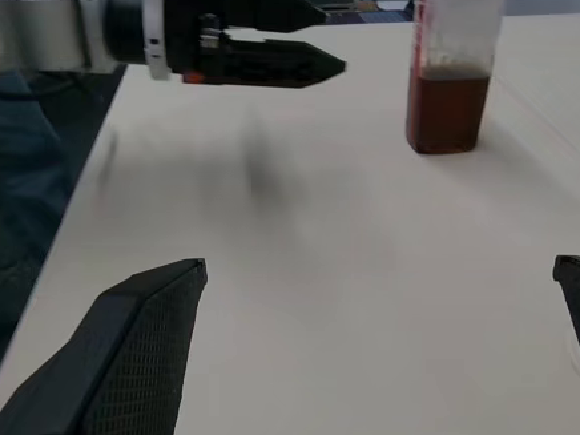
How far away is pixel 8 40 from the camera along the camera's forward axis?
0.33 metres

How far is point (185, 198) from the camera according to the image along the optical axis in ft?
1.26

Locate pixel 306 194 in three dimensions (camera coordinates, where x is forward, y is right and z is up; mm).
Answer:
(385, 13, 16)

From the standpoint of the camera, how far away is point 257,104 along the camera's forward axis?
51.3 centimetres

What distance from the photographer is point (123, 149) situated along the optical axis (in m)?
0.45

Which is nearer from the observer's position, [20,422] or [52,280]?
[20,422]

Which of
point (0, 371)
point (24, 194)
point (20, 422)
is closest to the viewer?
point (20, 422)

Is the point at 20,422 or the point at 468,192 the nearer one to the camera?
the point at 20,422

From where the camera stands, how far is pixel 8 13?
31.9 centimetres

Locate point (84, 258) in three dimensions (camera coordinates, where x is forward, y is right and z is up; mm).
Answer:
(335, -127, -26)

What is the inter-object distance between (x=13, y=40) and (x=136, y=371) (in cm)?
32.3

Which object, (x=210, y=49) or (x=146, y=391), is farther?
(x=210, y=49)

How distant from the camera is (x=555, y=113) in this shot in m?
0.50

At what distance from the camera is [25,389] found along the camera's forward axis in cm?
6.3

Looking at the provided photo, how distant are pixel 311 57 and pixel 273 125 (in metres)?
0.14

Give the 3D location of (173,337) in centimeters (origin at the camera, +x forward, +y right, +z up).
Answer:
(8.5, -1.9, -1.9)

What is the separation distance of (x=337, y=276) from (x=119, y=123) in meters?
0.28

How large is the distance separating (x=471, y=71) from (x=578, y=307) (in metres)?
0.33

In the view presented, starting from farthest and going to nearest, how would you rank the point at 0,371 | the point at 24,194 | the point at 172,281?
1. the point at 24,194
2. the point at 0,371
3. the point at 172,281

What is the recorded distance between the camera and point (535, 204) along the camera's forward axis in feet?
1.22

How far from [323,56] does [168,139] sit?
0.579 ft

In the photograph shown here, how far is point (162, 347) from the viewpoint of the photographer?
3.16 inches

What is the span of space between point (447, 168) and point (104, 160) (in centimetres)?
27.8
